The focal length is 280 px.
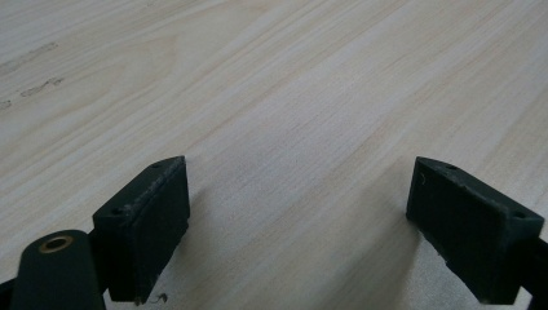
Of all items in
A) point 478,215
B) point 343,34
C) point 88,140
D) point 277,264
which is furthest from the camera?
point 343,34

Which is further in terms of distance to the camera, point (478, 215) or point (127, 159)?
point (127, 159)

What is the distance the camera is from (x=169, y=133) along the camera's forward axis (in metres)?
0.12

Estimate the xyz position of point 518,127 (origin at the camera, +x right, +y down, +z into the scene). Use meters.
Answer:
(0.107, -0.012, 0.122)

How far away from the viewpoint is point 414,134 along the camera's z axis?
4.73 inches

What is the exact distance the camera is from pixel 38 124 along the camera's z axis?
4.79 inches

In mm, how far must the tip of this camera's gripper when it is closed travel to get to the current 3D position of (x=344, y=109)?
38

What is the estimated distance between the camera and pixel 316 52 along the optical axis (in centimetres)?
14.3

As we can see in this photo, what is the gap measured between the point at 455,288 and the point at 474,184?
0.126ft

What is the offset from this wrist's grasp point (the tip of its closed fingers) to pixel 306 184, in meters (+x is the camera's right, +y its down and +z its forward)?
(0.003, 0.004, -0.004)

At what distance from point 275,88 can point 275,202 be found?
55mm

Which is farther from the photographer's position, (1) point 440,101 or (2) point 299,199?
(1) point 440,101

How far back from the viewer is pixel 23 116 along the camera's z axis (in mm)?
123

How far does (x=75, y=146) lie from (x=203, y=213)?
2.51 inches

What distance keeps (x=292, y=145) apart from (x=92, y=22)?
0.13 m

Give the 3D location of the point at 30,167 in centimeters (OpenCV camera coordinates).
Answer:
(-9.8, 0.5, 11.2)

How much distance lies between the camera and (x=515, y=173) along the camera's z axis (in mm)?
112

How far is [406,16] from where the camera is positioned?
6.19 inches

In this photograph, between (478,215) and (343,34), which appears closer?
(478,215)

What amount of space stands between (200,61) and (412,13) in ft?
0.40

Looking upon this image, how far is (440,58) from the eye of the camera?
14.1 cm

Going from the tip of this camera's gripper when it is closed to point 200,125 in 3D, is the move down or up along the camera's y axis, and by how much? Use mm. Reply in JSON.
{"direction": "up", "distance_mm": 20}

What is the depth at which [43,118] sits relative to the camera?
0.404 ft

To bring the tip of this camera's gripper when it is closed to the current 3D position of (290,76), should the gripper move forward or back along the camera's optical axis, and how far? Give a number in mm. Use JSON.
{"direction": "forward", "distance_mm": 22}

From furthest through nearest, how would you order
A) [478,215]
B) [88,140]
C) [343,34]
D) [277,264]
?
1. [343,34]
2. [88,140]
3. [277,264]
4. [478,215]

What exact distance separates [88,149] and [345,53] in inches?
5.00

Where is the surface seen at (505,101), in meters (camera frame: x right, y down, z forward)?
(0.107, -0.025, 0.129)
